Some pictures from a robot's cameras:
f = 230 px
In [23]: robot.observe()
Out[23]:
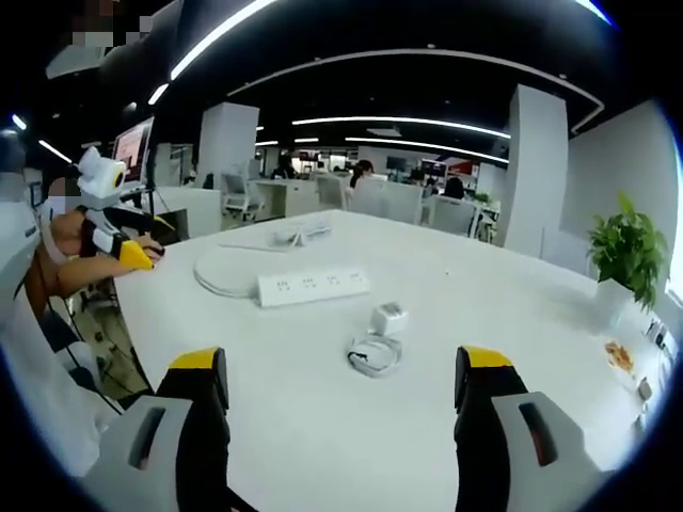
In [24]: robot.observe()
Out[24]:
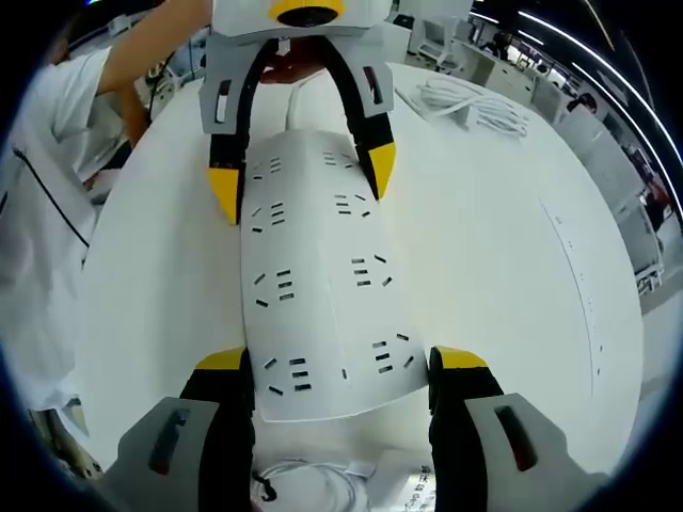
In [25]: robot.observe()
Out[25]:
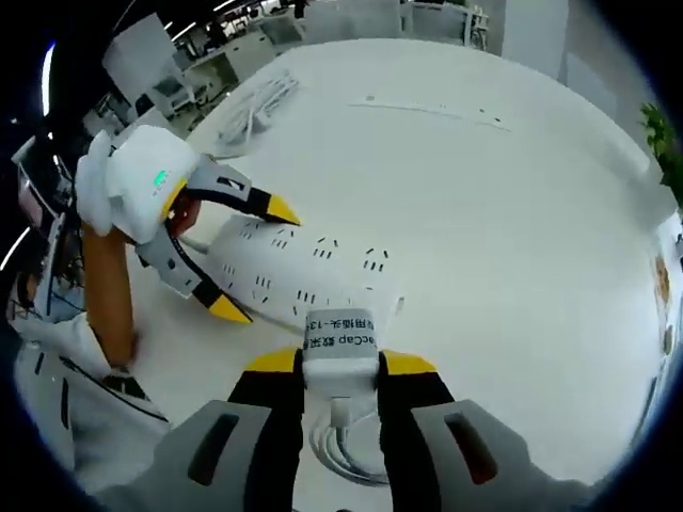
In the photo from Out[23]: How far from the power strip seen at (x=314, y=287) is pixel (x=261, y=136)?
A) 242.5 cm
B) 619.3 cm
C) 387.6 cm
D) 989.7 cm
B
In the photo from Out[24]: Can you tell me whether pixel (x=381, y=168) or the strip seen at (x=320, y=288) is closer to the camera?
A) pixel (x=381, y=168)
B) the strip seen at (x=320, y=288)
B
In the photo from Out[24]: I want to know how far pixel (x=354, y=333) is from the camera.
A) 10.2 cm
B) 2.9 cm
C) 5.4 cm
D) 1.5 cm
A
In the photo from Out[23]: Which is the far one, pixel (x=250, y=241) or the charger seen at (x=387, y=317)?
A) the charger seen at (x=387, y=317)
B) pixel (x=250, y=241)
B
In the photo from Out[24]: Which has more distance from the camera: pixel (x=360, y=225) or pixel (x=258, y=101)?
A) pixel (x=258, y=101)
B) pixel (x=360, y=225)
A
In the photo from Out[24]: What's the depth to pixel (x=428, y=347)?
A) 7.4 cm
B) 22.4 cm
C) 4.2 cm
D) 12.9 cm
D
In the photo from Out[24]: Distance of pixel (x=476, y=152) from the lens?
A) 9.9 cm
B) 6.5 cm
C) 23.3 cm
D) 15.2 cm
C
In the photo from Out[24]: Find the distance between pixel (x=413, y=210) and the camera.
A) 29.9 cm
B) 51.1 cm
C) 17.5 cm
C
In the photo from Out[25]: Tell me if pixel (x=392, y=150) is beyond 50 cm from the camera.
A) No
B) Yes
A
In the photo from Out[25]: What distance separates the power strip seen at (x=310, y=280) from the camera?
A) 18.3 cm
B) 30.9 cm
A
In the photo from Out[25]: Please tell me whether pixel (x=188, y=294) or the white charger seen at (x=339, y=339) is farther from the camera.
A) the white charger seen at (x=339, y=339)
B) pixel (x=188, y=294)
B
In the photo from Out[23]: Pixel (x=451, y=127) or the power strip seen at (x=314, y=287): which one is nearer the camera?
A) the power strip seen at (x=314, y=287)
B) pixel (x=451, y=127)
A
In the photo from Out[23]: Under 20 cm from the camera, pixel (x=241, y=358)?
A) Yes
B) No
B
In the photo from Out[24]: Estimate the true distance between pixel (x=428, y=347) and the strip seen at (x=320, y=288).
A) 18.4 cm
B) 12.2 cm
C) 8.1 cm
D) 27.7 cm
C
